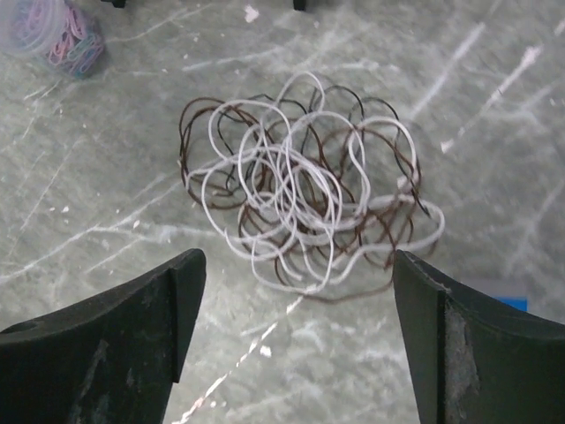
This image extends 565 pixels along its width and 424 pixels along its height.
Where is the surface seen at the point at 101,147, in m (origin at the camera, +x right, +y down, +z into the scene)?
(-0.149, -0.053, 0.329)

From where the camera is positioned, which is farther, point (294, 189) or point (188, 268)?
point (294, 189)

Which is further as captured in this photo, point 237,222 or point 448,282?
point 237,222

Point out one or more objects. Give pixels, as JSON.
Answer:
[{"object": "cables", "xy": [298, 199]}]

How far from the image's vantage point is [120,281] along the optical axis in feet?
1.06

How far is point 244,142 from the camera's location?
0.30 m

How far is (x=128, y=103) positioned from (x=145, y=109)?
0.02 meters

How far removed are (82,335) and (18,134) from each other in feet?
1.15

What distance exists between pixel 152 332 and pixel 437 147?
0.23 m

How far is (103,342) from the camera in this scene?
79mm

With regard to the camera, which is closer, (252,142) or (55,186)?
(252,142)

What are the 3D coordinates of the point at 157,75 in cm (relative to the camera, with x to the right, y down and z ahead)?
(-10.1, -11.1, 31.8)

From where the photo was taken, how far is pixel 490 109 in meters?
0.26

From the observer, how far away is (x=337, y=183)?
0.889ft

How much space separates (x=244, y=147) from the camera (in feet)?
0.98

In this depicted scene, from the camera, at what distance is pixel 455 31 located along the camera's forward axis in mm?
262

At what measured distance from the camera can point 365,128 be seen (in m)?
0.28

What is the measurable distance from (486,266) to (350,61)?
6.97 inches
